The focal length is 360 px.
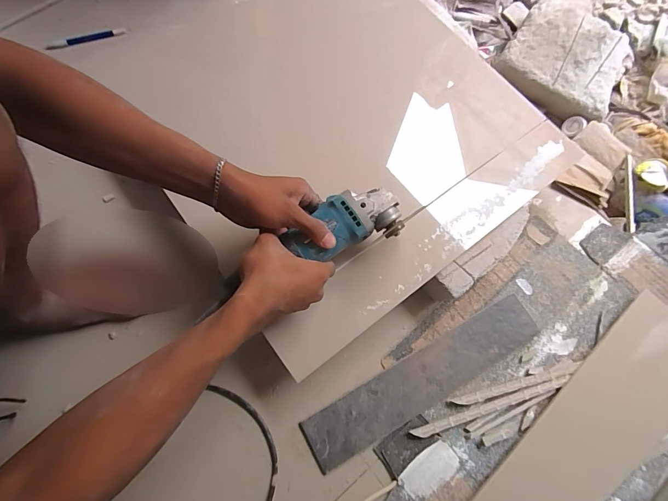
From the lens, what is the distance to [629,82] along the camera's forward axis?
0.854 metres

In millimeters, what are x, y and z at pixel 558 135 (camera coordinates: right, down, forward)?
(390, -200, 630)

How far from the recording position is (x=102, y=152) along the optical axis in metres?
0.385

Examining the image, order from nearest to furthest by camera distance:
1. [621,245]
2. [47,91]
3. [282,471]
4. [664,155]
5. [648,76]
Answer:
[47,91] → [282,471] → [621,245] → [664,155] → [648,76]

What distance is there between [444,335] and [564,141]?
400mm

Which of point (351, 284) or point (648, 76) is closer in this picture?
point (351, 284)

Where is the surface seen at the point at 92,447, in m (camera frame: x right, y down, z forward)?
(-0.200, 0.163, 0.299)

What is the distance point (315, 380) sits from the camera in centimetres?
54.3

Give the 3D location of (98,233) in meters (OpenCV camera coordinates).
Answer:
(-0.405, -0.029, 0.623)

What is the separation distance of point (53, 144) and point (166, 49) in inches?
19.80

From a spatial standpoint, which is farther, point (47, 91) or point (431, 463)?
point (431, 463)

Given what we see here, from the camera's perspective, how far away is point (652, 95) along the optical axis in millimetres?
827

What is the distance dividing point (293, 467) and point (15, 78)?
54.8cm

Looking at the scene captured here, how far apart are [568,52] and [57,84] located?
91.3 centimetres

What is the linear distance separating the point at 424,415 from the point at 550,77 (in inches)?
28.69

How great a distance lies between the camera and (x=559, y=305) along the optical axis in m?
0.605

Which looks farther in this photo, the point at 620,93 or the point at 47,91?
the point at 620,93

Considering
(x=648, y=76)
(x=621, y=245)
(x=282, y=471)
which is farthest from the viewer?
(x=648, y=76)

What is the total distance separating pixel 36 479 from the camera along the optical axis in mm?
282

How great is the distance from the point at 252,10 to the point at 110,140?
563mm

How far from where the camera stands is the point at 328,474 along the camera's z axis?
509 millimetres

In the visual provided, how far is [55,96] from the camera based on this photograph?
13.77 inches

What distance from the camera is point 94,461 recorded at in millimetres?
294
